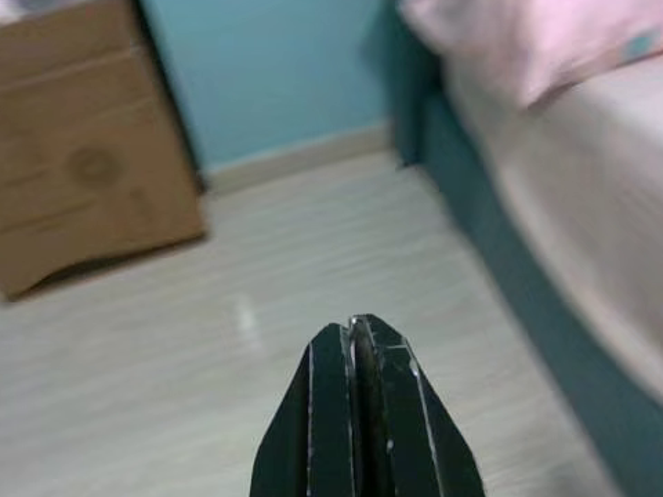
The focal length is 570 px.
Tell me the distance from the viewpoint to the spot at <439, 119>.
A) 479 mm B) 999 mm
B
camera to the spot at <2, 391> longer than camera to the spot at <583, 62>?
A) Yes B) No
A
Relative to the camera, is the spot at <569, 283> farther off than the spot at <159, 14>?
A) Yes B) No
B
